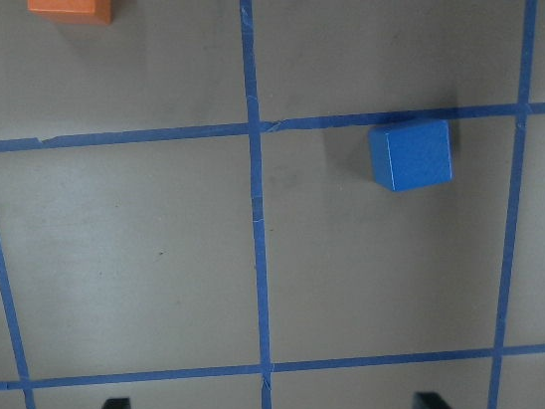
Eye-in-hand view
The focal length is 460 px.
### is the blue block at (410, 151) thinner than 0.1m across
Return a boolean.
True

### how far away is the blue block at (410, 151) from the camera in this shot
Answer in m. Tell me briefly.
Its depth is about 0.364m.

